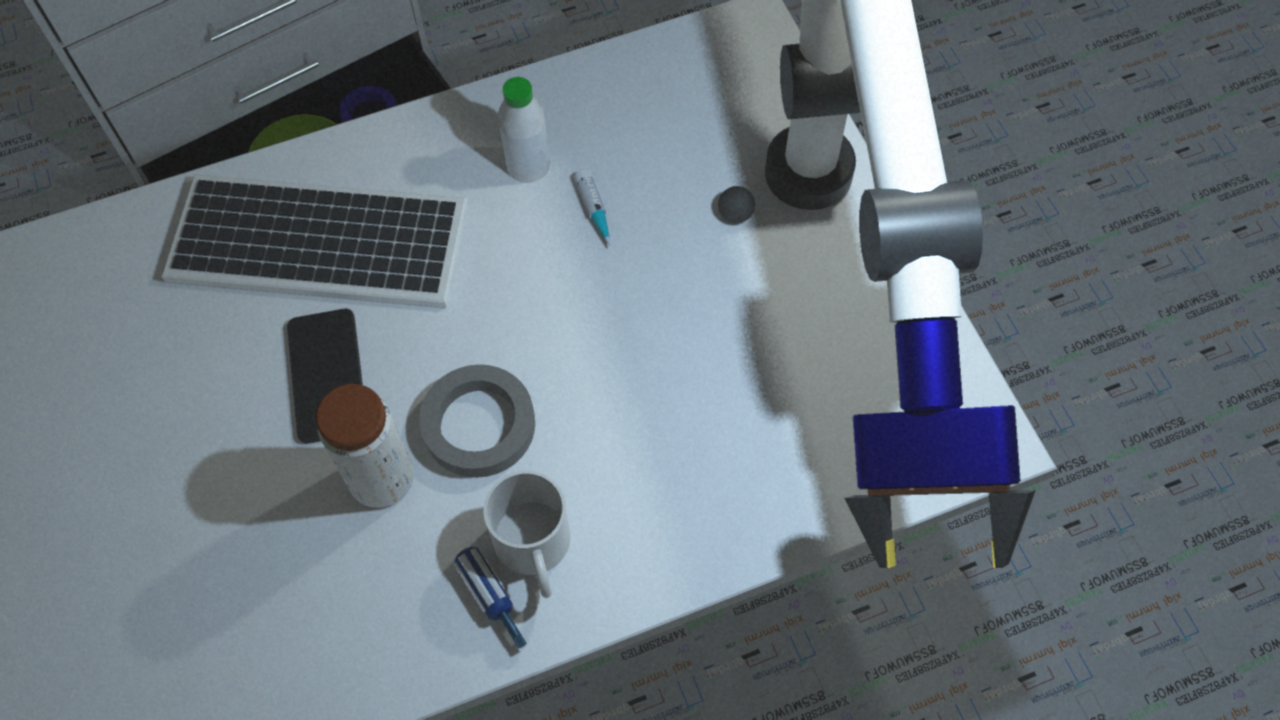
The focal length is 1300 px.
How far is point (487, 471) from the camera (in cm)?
124.9
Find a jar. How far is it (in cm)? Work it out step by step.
Position in the image: (365, 445)
Endpoints: (333, 461), (397, 429)
Size in the image = sqrt((397 - 333)^2 + (461 - 429)^2) = 72 px
Physical size ≈ 6.1 cm
Depth = focal length * physical size / size in the image = 1300 * 6.1 / 72 = 110.1 cm
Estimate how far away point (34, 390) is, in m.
1.31
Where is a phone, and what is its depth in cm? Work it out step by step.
Position in the image: (321, 363)
Endpoints: (292, 379), (361, 372)
Size in the image = sqrt((361 - 292)^2 + (379 - 372)^2) = 69 px
Physical size ≈ 6.9 cm
Depth = focal length * physical size / size in the image = 1300 * 6.9 / 69 = 130.0 cm
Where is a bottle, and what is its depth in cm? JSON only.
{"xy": [523, 132], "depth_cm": 133.6}
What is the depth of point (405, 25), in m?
2.43
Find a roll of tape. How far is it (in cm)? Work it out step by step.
Position in the image: (463, 386)
Endpoints: (422, 434), (532, 407)
Size in the image = sqrt((532 - 422)^2 + (434 - 407)^2) = 113 px
Physical size ≈ 10.9 cm
Depth = focal length * physical size / size in the image = 1300 * 10.9 / 113 = 125.4 cm
